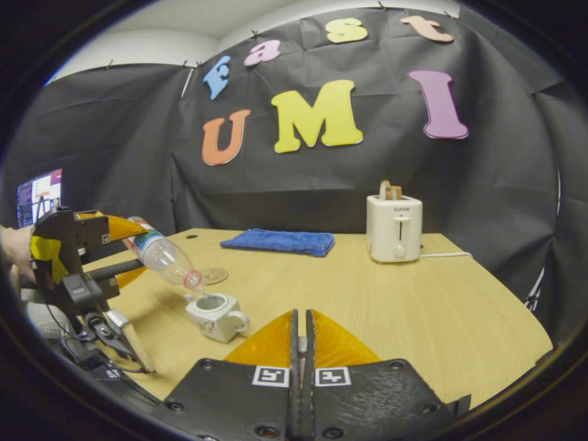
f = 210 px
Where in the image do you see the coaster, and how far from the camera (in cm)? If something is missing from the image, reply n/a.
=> (x=213, y=276), 44 cm
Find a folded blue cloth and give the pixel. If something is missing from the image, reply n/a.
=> (x=280, y=241)
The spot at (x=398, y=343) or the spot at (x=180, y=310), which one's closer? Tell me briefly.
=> The closer one is the spot at (x=398, y=343).
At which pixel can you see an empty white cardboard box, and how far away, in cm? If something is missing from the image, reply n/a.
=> n/a
